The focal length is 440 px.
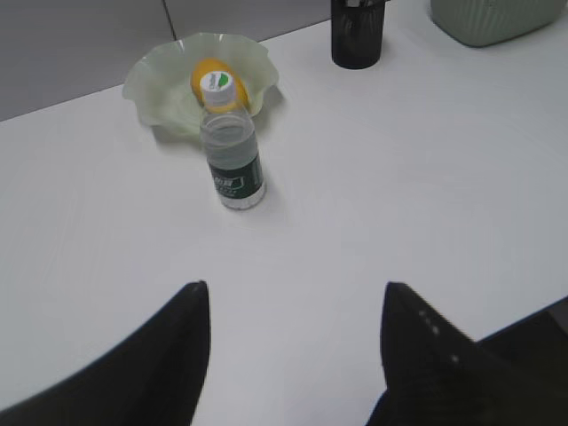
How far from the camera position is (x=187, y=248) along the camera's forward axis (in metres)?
0.492

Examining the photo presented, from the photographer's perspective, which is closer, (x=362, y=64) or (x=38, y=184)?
(x=38, y=184)

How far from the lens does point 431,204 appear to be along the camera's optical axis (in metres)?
0.502

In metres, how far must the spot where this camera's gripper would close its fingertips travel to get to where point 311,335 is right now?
0.315

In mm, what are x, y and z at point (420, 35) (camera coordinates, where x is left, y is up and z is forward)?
(-220, 261, 709)

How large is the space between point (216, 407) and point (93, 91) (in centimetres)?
52.5

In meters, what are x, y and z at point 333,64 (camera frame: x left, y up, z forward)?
(-0.077, 0.208, 0.683)

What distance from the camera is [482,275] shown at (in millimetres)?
443

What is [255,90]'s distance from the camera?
625 millimetres

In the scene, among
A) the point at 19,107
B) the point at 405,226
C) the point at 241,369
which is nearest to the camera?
the point at 241,369

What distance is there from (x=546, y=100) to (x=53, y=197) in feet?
2.158

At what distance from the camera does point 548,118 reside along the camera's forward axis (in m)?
0.571

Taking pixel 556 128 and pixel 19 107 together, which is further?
pixel 19 107

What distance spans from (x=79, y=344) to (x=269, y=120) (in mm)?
361

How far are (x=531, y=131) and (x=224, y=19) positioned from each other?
1.564 ft

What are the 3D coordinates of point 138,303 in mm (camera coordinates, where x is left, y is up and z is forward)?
(151, -110, 456)

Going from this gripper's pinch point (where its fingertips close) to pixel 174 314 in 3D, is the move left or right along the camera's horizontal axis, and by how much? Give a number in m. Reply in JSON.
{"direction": "left", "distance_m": 0.027}

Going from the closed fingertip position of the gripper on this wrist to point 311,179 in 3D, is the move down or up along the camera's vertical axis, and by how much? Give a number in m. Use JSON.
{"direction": "up", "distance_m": 0.057}

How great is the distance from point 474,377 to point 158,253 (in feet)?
1.487

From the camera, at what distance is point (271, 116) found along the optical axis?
61.9cm

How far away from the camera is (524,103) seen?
592mm

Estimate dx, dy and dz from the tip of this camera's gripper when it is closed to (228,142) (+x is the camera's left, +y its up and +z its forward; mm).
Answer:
(57, 89, 306)

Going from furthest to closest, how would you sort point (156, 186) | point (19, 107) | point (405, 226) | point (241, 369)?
point (19, 107), point (156, 186), point (405, 226), point (241, 369)

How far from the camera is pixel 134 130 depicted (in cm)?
62.6

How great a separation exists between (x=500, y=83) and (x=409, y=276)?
0.345 meters

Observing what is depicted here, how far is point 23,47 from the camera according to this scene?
60.8cm

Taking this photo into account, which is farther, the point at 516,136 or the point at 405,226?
the point at 516,136
